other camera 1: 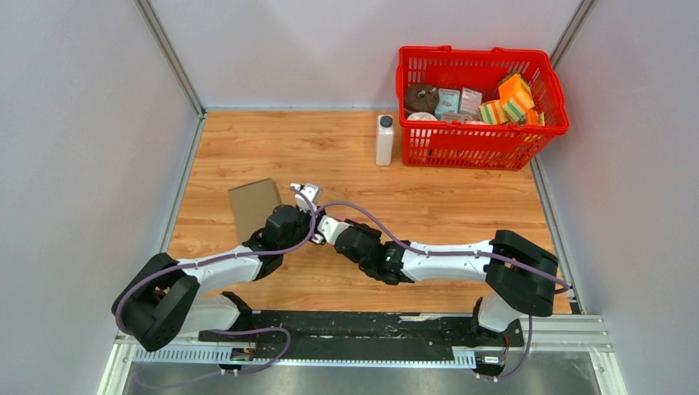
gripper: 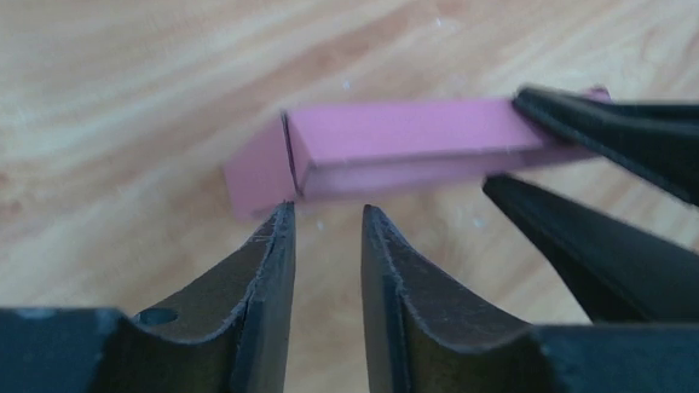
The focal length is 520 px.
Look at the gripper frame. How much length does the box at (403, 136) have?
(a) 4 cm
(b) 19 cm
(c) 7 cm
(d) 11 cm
d
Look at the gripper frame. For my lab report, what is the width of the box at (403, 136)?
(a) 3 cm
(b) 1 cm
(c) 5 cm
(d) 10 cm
a
